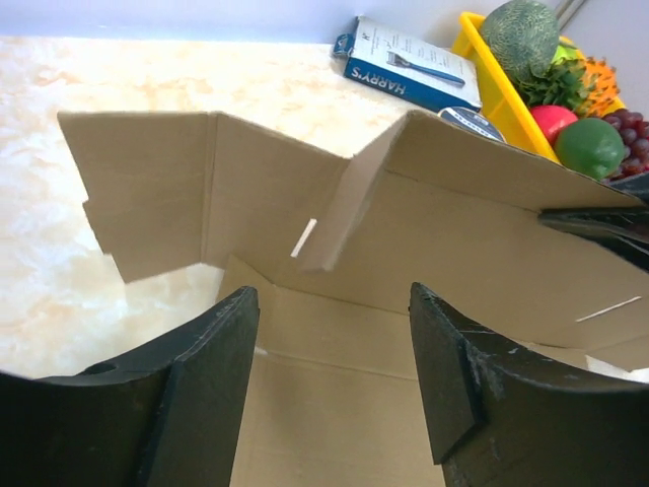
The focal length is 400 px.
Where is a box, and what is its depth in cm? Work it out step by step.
Pixel: (368, 48)
Edge pixels: (337, 39), (479, 96)
Size in the image = √((479 - 337)² + (96 - 39)²) = 153 px
Real size ≈ 21.4 cm
Distance from the camera = focal length × real size / size in the image = 400 × 21.4 / 153 = 55.9 cm
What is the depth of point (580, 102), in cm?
56.4
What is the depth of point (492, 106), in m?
0.564
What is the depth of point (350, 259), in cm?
28.2
